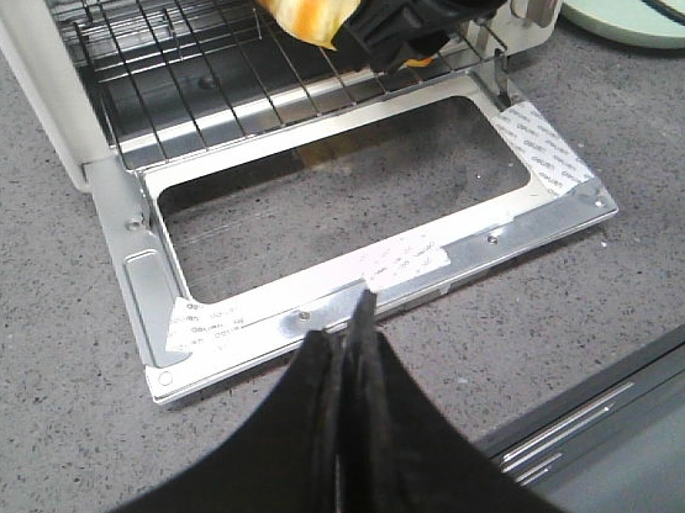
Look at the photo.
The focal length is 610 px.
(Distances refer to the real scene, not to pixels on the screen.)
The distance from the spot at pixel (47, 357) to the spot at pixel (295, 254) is 6.0 inches.
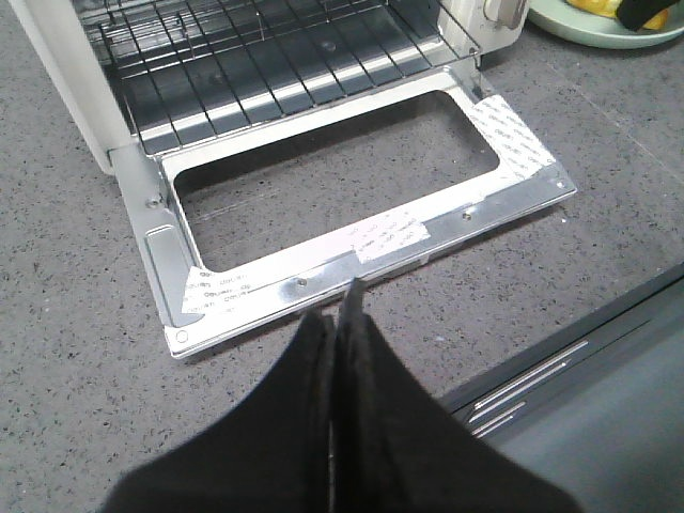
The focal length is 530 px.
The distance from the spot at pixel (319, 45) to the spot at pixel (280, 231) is 6.3 inches.
